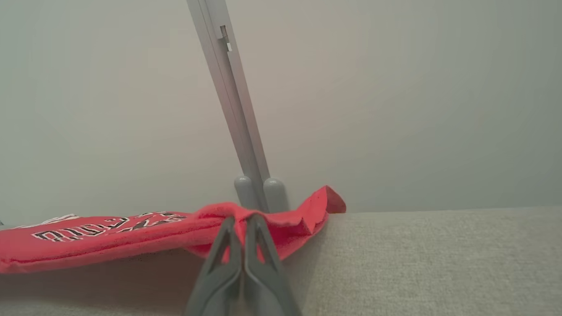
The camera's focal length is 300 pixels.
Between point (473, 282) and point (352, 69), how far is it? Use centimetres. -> 31.1 cm.
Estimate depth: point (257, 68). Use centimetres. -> 46.4 cm.
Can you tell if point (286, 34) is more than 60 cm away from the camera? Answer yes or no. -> No.
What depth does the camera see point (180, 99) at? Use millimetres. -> 529 mm.
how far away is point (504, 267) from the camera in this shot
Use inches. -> 7.8 in.
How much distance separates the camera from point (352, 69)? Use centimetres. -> 43.5 cm.
